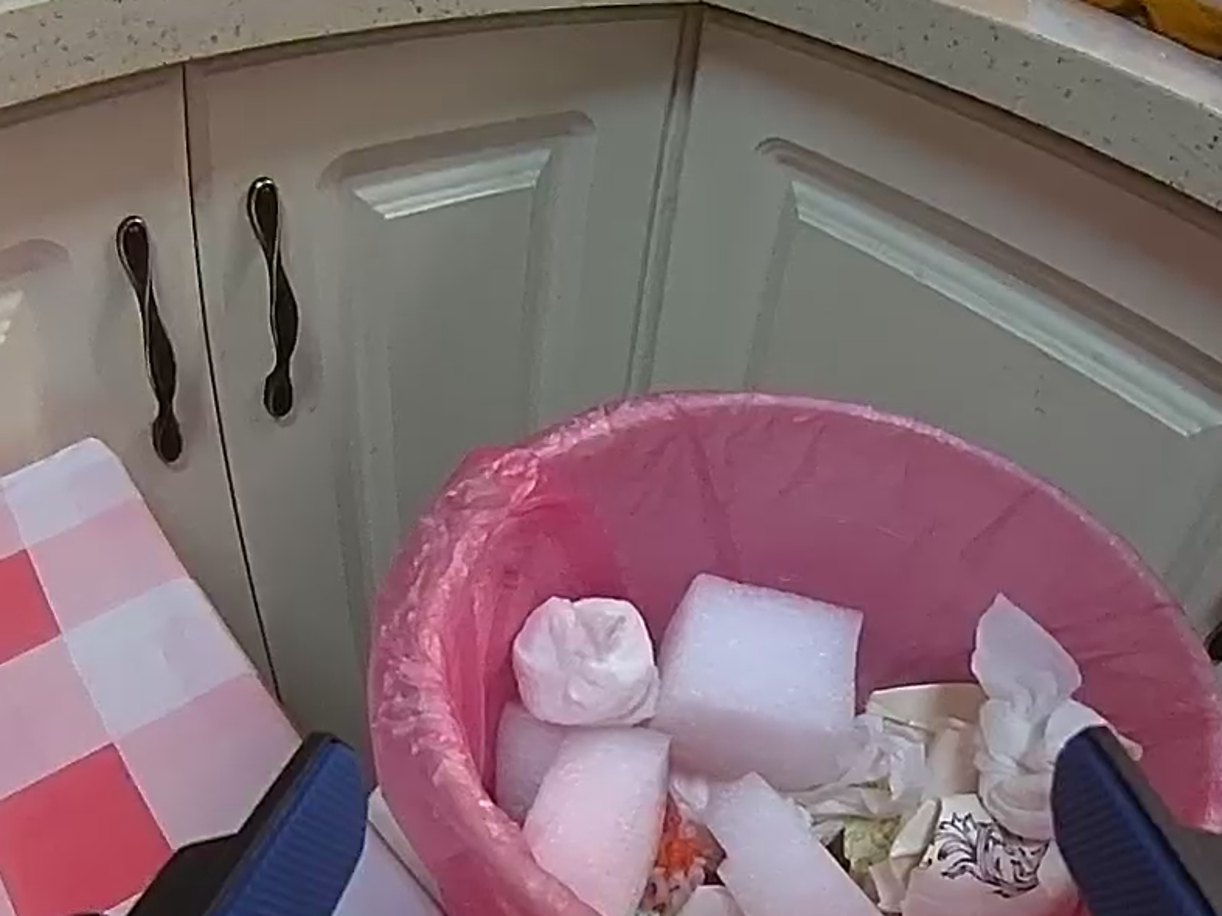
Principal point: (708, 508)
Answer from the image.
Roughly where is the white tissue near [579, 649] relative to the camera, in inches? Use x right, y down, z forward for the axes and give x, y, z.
-1.7, 2.0, 12.1
